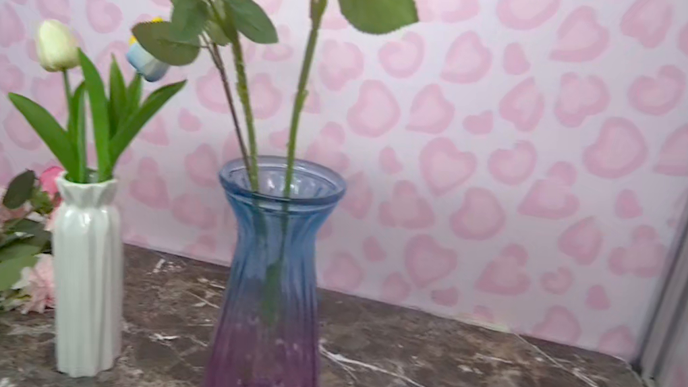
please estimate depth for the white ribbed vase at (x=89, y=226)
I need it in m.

Around 0.400 m

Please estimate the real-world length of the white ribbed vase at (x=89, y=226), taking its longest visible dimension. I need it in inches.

Around 7.0 in

